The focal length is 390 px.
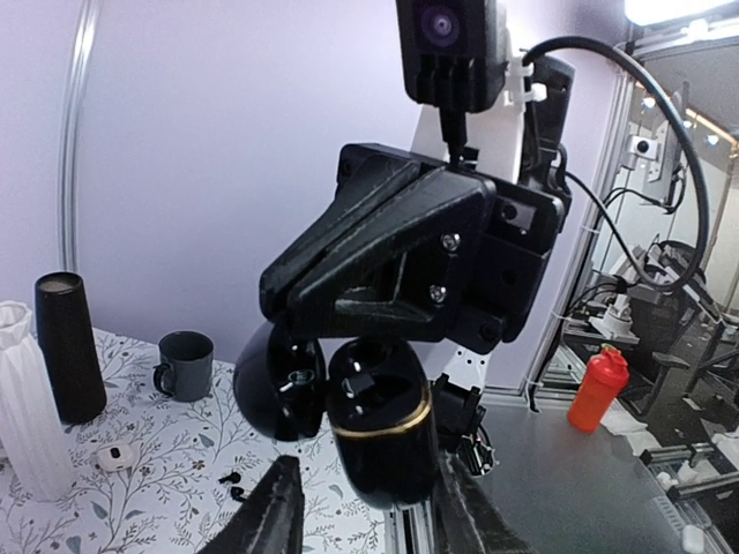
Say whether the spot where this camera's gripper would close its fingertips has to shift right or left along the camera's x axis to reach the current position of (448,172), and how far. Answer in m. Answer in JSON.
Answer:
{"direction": "right", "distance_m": 0.029}

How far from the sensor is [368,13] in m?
0.562

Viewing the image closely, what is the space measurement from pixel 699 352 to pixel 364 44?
3.323m

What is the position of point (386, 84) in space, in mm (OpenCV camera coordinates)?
(33, -311, 603)

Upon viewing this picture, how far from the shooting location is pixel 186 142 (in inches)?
24.65

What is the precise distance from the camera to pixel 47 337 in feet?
1.291

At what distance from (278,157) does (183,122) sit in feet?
0.629

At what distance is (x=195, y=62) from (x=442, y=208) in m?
0.658

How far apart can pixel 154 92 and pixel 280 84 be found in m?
0.241

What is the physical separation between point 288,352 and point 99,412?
0.571m

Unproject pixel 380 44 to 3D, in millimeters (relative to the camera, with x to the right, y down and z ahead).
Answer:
(24, -378, 580)

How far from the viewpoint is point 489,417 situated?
0.696 m

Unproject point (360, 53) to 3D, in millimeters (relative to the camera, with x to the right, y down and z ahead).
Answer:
(-9, -362, 585)

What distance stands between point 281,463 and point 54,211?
2.720ft

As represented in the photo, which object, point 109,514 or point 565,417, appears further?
point 565,417

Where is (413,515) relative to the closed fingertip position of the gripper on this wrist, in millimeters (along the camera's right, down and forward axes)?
(63, 273, 361)

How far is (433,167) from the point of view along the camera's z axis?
147 millimetres

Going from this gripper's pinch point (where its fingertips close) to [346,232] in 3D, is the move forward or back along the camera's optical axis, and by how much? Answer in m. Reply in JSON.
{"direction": "forward", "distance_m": 0.028}

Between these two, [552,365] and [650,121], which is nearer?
[650,121]

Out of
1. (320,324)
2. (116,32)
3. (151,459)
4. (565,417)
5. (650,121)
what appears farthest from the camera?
(565,417)

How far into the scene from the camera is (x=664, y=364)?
4.639 ft

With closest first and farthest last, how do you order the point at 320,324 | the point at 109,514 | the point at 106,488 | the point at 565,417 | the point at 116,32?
the point at 320,324, the point at 109,514, the point at 106,488, the point at 116,32, the point at 565,417

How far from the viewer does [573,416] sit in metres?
0.702

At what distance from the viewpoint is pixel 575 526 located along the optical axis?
0.445 metres

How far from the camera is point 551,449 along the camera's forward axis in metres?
0.620

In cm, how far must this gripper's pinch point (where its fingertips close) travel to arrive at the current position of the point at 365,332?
4.5

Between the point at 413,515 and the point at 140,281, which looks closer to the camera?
the point at 413,515
